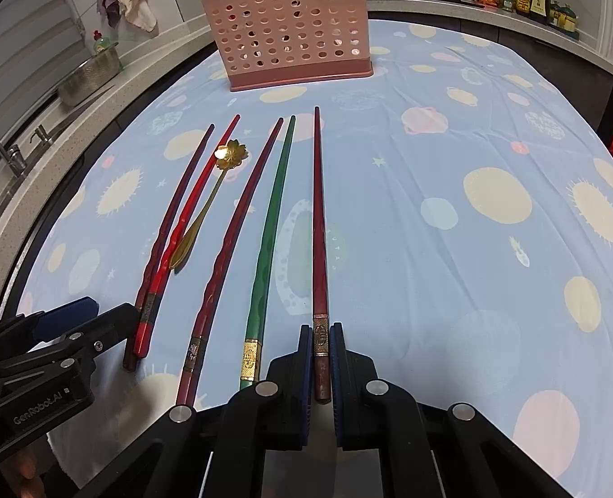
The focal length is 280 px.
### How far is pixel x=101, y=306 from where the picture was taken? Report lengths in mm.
162 mm.

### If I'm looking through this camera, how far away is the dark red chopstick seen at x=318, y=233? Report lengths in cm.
15.8 cm.

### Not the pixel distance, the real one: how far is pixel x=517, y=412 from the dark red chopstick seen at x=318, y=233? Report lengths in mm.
141 mm.

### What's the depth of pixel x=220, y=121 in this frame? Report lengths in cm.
26.7 cm.

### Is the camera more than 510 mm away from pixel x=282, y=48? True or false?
False.

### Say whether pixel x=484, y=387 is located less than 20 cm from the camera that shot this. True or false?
True.

